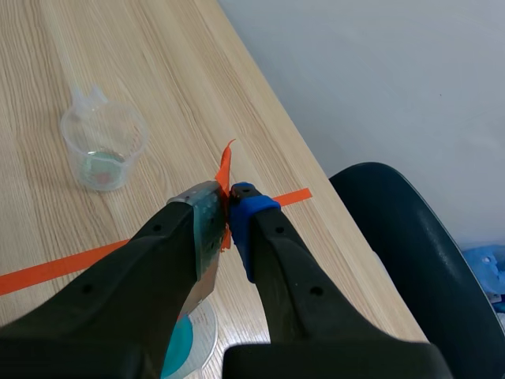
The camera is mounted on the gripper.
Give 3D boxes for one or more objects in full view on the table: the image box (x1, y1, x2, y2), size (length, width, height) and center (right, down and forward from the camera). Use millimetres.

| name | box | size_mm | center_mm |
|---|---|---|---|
| clear plastic measuring cup | [60, 87, 148, 191] | [194, 90, 90] | [-201, -88, 408] |

